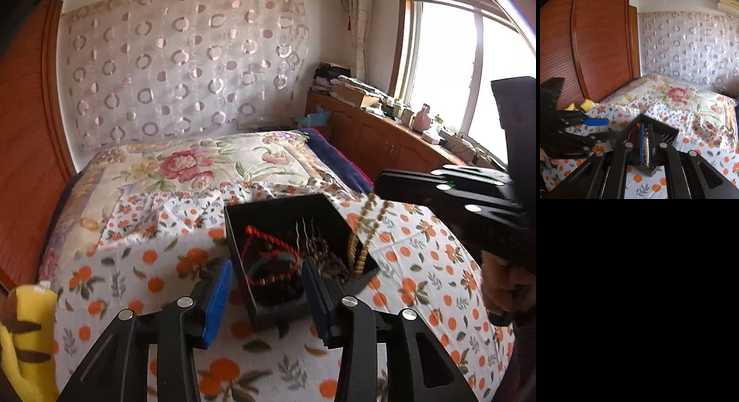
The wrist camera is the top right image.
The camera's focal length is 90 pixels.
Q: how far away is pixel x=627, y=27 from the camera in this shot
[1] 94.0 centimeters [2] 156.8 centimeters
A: 1
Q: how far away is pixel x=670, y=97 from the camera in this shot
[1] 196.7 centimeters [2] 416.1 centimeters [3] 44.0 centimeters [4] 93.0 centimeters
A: 4
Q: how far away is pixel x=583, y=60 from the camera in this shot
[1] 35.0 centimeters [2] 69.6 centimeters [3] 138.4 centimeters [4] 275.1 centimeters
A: 2
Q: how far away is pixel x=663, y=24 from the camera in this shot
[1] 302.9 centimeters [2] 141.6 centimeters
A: 2
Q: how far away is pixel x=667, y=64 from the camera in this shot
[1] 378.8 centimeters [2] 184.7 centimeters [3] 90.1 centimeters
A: 2
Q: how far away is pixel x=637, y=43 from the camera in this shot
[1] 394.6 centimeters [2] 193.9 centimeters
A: 2
